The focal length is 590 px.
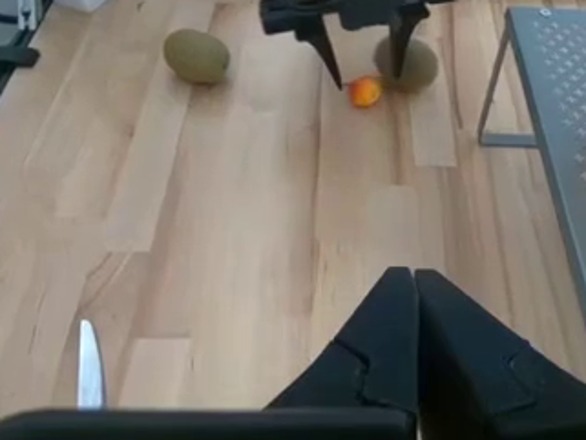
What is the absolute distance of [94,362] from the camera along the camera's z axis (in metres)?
0.464

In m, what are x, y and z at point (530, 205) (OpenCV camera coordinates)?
(0.223, -0.013, 0.534)

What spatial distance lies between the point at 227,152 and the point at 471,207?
24.1 centimetres

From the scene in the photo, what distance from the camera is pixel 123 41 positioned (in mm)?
699

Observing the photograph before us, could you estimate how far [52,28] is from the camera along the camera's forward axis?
716 mm

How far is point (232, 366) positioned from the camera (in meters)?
0.457

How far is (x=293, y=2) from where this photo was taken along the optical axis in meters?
0.522

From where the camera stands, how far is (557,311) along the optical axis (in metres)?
0.468

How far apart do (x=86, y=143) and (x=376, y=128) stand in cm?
28.6

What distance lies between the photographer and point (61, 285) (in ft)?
1.662

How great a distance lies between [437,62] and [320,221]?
233 millimetres

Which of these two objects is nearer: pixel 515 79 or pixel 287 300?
pixel 287 300

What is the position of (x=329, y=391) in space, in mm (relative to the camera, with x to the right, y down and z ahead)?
(4, 18, 63)

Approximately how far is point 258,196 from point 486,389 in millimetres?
495

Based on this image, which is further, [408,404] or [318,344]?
[318,344]

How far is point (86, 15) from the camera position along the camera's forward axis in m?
0.730

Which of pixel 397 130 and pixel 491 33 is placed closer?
pixel 397 130

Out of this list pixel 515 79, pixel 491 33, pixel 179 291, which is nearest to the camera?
pixel 179 291

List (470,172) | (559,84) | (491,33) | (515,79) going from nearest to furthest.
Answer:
(559,84) < (470,172) < (515,79) < (491,33)

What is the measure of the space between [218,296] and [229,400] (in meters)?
0.086

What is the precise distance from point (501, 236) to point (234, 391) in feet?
0.858

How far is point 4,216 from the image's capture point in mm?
552

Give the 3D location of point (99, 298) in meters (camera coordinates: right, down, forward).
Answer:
(-0.152, 0.062, 0.498)
